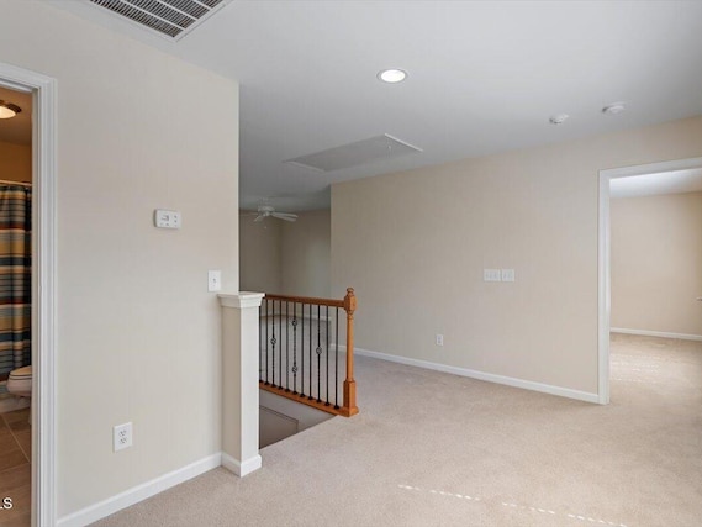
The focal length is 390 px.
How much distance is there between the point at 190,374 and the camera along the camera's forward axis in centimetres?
234

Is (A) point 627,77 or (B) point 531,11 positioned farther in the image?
(A) point 627,77

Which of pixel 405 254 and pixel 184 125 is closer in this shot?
pixel 184 125

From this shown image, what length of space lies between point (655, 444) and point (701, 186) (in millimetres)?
5270

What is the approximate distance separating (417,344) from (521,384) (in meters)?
1.28

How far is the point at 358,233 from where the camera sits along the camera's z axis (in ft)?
17.9

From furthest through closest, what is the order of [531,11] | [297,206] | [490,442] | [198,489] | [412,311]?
1. [297,206]
2. [412,311]
3. [490,442]
4. [198,489]
5. [531,11]

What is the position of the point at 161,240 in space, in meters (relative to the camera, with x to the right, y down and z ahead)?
(-1.05, -0.13, 2.20)

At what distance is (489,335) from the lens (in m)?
4.17

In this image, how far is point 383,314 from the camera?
5.16 metres

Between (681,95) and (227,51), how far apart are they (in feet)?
9.85

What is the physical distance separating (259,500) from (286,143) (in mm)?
3000

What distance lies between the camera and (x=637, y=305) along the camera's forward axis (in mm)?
6714

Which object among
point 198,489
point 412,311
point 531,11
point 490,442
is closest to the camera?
point 531,11

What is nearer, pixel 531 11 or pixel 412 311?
pixel 531 11

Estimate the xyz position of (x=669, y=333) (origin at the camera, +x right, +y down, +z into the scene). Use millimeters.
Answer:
(5354, 1181, 6374)

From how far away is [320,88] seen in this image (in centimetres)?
261

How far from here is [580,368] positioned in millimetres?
3565

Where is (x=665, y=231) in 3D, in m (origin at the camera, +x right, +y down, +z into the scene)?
(5.32, -0.54, 6.41)

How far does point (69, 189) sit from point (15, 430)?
235 cm

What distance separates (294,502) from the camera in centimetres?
207

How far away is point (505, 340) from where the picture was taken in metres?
4.05

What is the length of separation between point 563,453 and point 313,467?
164cm
